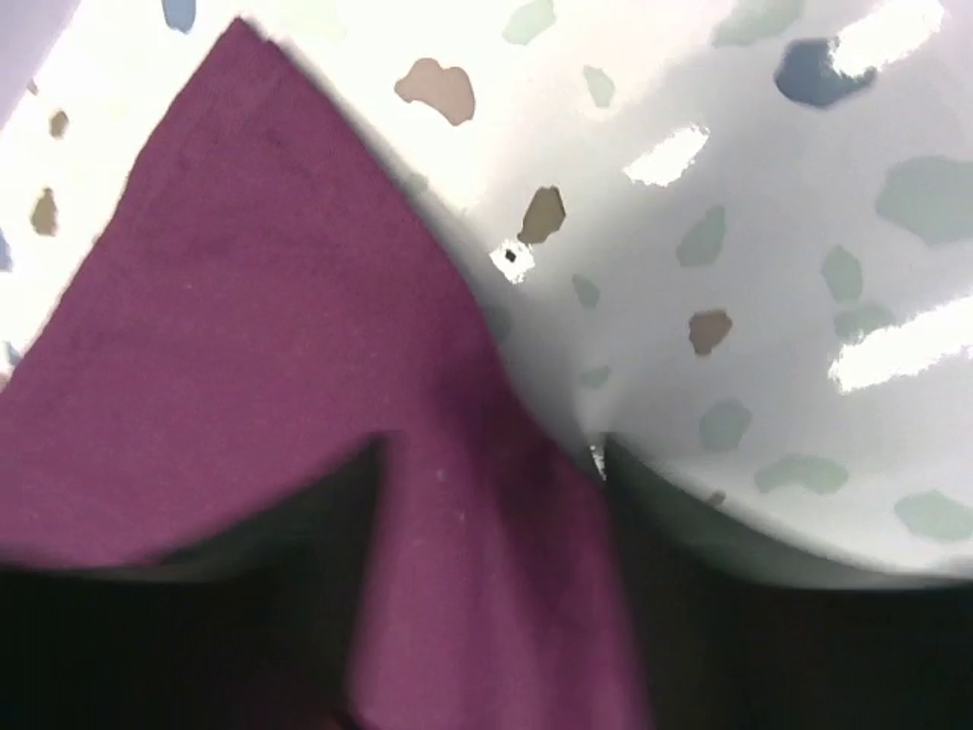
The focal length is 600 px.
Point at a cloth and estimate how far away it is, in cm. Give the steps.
Position in the image: (265, 312)
Endpoints: (84, 263), (614, 572)
Apparent span = √((614 - 84)² + (572 - 263)²) = 613 px
Actual span ≈ 18.7 cm
Distance from the camera = focal length × actual span / apparent span = 600 × 18.7 / 613 = 18.3 cm
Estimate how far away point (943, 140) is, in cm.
10.5
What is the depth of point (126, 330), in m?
0.193
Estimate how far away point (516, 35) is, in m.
0.122
